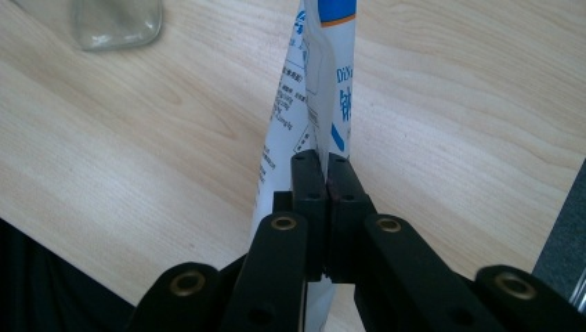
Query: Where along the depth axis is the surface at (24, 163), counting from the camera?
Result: ~0.21m
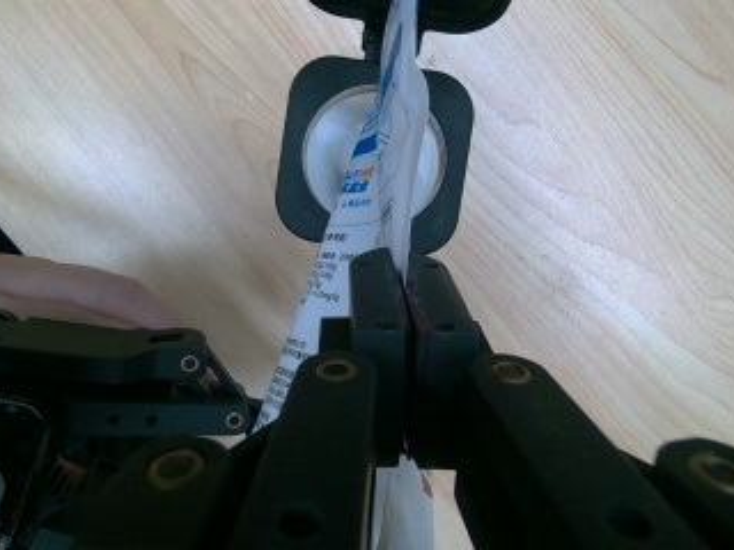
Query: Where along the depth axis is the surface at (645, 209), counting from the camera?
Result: ~0.28m
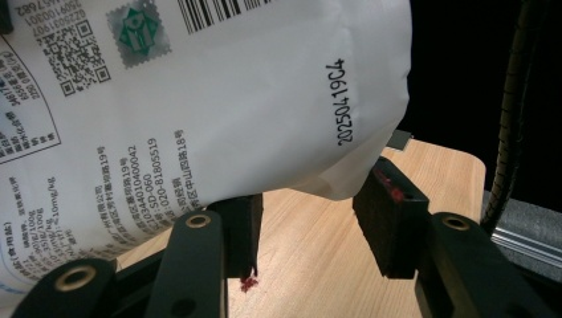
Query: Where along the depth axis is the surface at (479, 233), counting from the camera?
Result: ~0.06m
